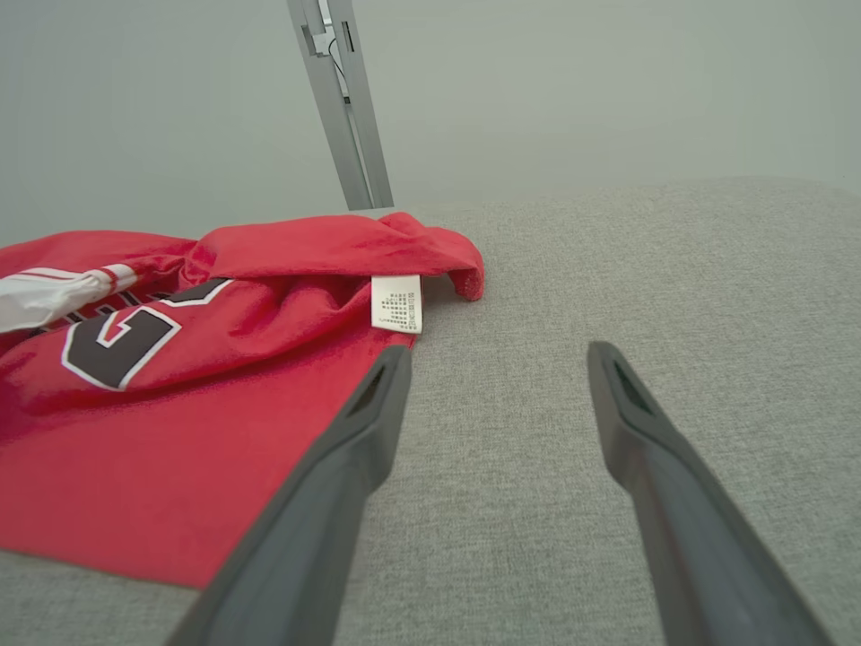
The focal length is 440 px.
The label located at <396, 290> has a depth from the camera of 23.6 centimeters.
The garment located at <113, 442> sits 19.1 centimeters from the camera.
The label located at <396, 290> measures 2.5 centimeters across.
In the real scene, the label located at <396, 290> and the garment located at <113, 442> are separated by 14.5 centimeters, point to point.
